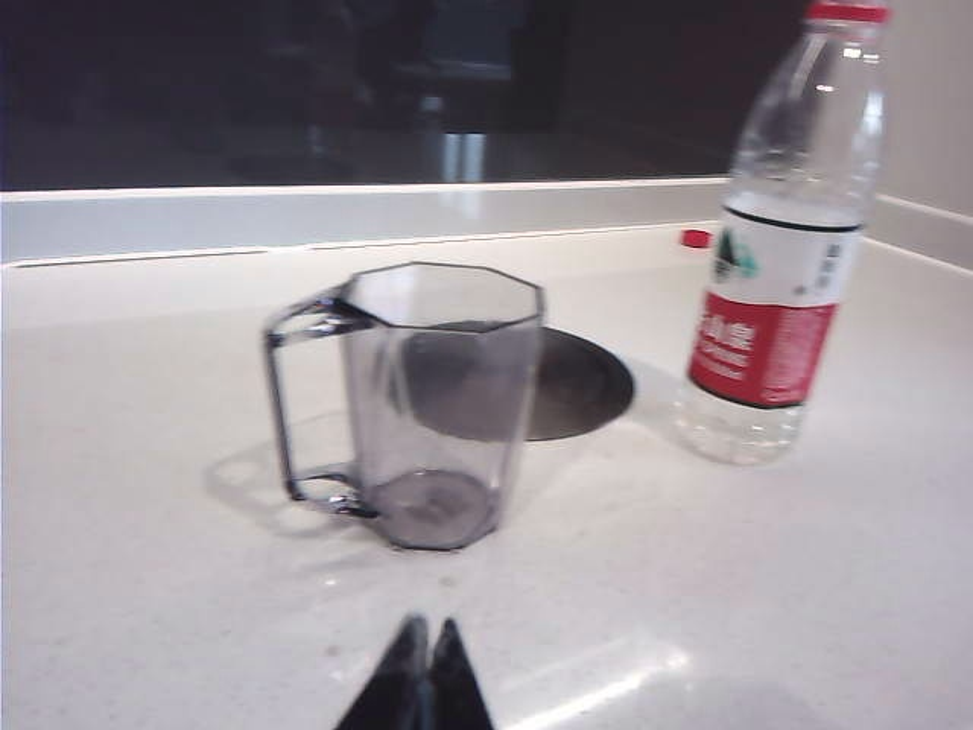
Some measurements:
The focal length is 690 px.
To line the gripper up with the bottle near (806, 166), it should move 14.0 centimetres to the right and 1.0 centimetres up.
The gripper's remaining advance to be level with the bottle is 24.1 centimetres.
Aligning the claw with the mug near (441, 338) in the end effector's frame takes 1.2 centimetres to the left and 2.9 centimetres down.
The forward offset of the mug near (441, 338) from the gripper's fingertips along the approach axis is 15.0 centimetres.
